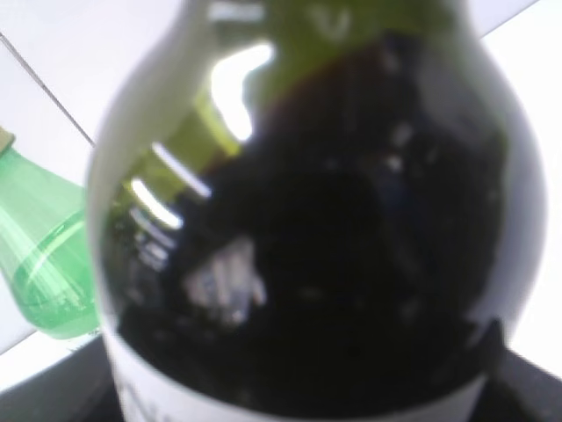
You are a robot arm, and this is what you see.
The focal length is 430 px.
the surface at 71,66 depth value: 33.2cm
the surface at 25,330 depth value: 42.4cm
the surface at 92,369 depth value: 7.5cm
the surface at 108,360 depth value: 7.8cm
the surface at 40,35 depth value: 31.4cm
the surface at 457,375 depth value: 8.3cm
